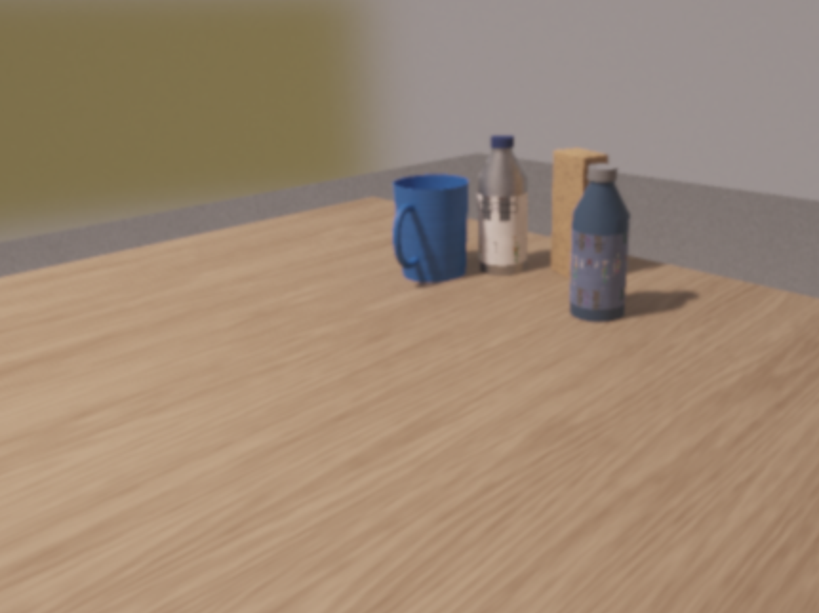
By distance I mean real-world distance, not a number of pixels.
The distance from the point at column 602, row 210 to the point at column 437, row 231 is 0.224 m.
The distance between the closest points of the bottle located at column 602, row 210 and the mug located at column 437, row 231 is 0.160 m.
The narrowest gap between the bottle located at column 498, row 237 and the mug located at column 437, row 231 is 0.011 m.
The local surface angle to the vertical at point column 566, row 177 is 0 degrees.
